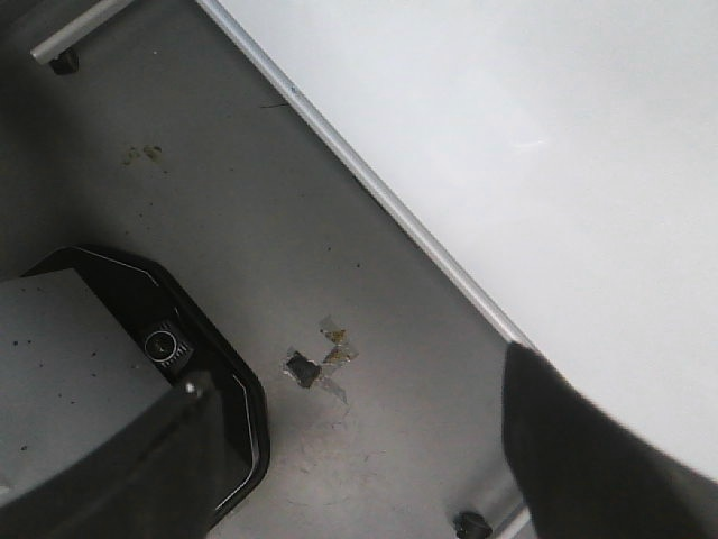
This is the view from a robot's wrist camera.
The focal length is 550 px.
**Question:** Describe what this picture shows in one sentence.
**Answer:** A bare white panel with a metal edge is seen from above a dirty grey floor, with a black-rimmed object at the lower left and dark, blurry gripper fingers at the bottom.

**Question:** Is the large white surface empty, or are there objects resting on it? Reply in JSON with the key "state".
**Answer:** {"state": "empty"}

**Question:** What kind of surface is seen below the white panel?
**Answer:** It is a plain grey floor with some dirt and marks on it.

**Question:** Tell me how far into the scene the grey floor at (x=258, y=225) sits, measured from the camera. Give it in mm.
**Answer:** roughly 1088 mm

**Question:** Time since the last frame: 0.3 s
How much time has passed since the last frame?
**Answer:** 0.3 s have passed since the last frame.

